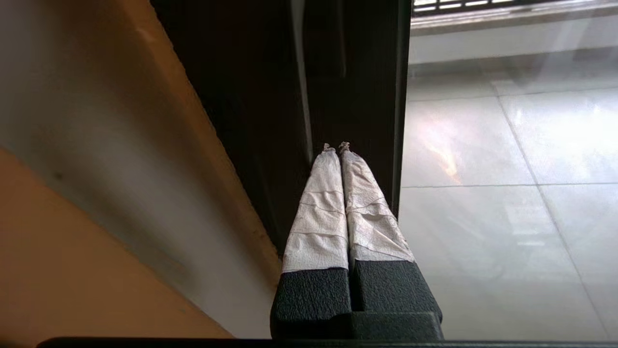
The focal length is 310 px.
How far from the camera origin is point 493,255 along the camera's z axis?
3.499ft

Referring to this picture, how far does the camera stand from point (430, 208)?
1.224m

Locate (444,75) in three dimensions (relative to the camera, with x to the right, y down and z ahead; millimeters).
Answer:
(735, -558, 1680)

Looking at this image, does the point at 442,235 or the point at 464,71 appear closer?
the point at 442,235

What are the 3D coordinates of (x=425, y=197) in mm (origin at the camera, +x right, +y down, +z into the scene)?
(470, 75, 1258)

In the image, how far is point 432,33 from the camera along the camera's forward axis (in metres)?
1.546

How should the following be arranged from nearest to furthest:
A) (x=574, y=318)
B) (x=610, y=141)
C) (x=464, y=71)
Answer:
(x=574, y=318) < (x=610, y=141) < (x=464, y=71)

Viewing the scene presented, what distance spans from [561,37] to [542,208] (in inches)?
36.58

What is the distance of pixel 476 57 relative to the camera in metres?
1.607

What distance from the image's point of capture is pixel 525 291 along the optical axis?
98.1 centimetres

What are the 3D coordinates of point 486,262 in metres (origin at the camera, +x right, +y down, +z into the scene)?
(0.606, 0.282, 1.061)

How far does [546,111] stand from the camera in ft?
4.713

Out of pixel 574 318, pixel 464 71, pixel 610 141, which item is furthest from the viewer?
pixel 464 71

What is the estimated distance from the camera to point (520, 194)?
119.6 cm

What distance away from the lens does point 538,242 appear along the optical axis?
3.505ft

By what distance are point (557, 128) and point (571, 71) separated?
42.3 centimetres

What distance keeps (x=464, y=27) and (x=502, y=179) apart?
782 mm

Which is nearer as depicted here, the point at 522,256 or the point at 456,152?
the point at 522,256

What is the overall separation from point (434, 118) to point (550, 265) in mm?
788

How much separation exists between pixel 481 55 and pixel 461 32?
0.603 ft

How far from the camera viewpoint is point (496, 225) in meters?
1.131

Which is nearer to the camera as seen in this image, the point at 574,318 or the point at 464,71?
the point at 574,318

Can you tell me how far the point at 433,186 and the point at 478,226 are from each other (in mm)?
231
